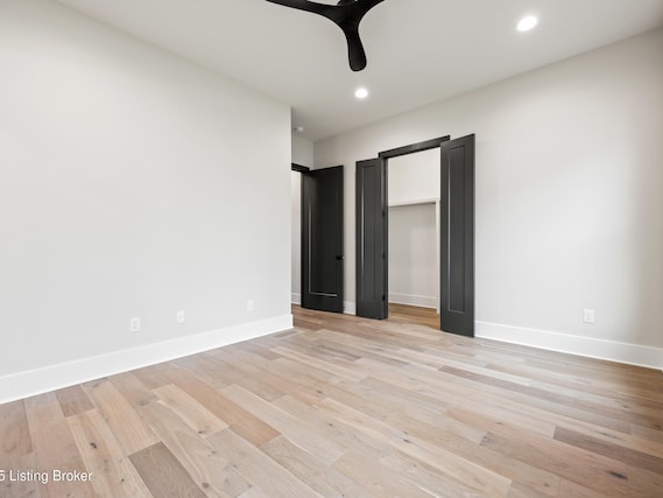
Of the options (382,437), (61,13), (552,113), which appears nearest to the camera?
(382,437)

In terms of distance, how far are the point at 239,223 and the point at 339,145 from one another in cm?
241

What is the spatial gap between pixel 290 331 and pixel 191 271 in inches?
55.8

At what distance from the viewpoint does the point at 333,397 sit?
2.19 m

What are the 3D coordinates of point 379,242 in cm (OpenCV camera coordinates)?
(70, -10, 455)

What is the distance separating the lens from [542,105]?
10.6 feet

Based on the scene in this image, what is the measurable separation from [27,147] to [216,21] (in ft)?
5.59

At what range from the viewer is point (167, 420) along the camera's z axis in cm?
191

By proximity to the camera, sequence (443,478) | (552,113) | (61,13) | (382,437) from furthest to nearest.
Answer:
(552,113)
(61,13)
(382,437)
(443,478)

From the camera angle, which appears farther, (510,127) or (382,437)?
(510,127)

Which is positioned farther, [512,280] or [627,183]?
[512,280]

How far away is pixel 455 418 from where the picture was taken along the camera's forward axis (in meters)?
1.90

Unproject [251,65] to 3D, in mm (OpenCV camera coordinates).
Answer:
(-822, -1873, 3231)

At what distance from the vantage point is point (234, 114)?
3.52 m

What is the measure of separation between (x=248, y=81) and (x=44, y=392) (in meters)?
3.36

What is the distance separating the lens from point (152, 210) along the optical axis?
2891 millimetres

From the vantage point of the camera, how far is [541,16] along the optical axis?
98.6 inches

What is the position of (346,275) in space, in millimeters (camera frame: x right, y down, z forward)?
(244, 430, 5017)

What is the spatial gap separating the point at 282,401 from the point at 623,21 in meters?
4.02

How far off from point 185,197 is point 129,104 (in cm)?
90

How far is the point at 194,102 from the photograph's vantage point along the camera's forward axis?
3.19 m

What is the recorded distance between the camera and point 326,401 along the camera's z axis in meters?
2.12
